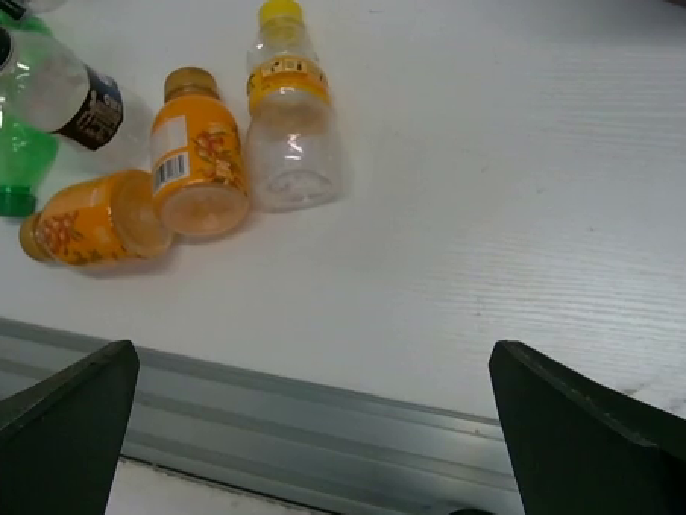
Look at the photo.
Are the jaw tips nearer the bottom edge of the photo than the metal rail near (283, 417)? No.
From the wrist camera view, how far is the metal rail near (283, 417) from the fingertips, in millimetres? The fingertips are 267 mm from the metal rail near (283, 417).
